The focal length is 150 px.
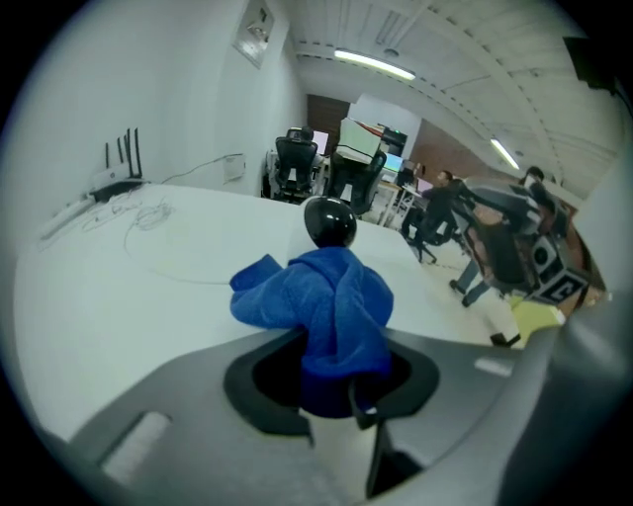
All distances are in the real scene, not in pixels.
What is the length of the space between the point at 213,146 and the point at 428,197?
7.042 ft

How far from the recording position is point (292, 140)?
4.751 feet

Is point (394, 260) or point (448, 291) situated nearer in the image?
point (394, 260)

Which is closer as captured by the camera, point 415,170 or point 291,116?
point 291,116

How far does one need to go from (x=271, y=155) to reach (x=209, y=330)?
2427 mm

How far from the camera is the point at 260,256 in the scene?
8.41 inches

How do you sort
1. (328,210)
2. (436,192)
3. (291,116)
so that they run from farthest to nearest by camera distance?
(291,116) > (436,192) > (328,210)

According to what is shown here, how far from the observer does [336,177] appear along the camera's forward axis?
134.8 cm

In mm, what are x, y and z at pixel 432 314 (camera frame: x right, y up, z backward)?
(172, -100, -193)

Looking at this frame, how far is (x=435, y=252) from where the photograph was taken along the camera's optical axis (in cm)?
220.6

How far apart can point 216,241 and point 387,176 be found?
231.7 centimetres

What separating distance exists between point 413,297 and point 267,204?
383 millimetres

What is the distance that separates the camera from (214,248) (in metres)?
0.199

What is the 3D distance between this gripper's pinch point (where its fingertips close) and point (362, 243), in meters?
0.231

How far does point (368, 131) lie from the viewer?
934 millimetres

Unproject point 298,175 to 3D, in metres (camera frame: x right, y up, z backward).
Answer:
(-0.312, 0.967, -1.768)

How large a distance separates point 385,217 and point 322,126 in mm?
4259

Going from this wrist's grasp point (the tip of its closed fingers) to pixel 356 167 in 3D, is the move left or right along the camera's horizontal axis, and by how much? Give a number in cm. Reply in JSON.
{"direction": "right", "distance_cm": 29.9}

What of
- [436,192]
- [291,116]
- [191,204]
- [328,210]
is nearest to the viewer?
[328,210]

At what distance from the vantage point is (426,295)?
0.225 m

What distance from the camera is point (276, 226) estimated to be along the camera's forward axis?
11.42 inches

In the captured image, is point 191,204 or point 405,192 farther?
point 405,192

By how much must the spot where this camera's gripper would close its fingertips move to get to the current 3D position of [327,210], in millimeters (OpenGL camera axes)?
(-3, 90, -24)

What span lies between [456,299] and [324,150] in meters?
2.754

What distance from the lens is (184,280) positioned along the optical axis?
143mm

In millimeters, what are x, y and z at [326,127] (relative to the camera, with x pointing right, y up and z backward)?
(135, 4059, -4090)

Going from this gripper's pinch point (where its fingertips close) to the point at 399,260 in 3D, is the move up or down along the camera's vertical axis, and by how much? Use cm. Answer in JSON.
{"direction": "up", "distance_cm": 3.4}
